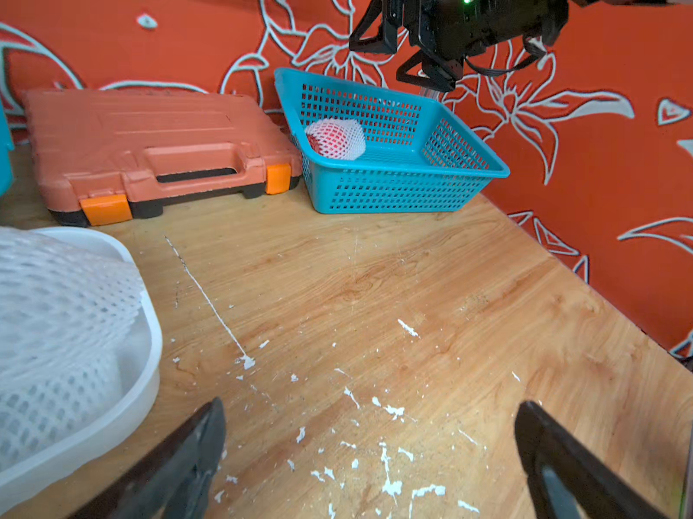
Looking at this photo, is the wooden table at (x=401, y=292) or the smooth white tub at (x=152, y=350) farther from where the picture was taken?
the wooden table
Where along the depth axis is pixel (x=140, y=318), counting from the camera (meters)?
roughly 0.221 meters
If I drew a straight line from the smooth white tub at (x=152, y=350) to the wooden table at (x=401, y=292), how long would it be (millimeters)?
roughly 261 millimeters
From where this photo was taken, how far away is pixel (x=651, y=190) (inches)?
roughly 17.5 inches
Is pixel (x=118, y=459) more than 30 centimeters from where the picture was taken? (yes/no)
no
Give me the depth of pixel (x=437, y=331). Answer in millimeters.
roughly 346 millimeters
